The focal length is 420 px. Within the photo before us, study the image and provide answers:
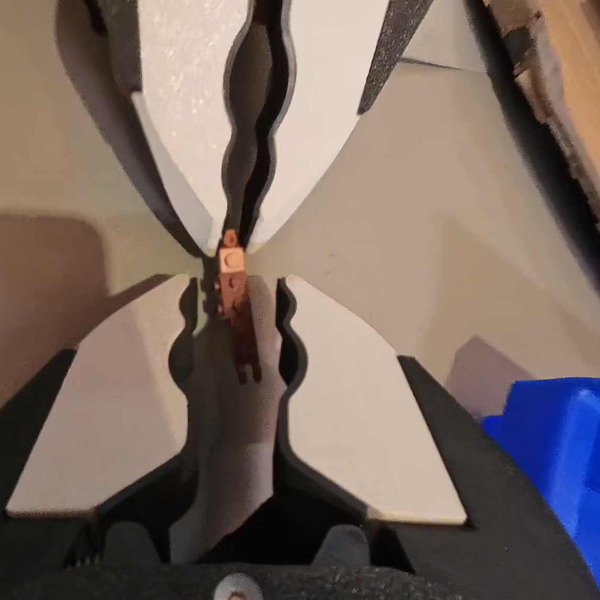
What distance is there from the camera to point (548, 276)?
242 mm

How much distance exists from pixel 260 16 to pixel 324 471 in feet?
0.596

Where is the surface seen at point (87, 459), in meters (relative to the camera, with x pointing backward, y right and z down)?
(-0.065, -0.036, 0.027)

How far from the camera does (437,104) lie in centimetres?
22.7

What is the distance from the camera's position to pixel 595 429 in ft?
0.523

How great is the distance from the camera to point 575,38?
27.9 centimetres

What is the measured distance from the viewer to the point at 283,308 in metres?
0.121

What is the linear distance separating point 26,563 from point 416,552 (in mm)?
53

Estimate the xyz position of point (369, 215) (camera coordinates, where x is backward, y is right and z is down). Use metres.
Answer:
(-0.197, 0.029, -0.038)

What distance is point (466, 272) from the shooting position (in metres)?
0.217

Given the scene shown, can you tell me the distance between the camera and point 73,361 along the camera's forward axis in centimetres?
8.4

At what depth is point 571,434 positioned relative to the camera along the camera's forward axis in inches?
6.03

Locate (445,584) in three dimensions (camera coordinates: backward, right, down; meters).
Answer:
(-0.058, 0.018, 0.038)

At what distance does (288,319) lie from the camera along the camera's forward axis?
0.351 ft
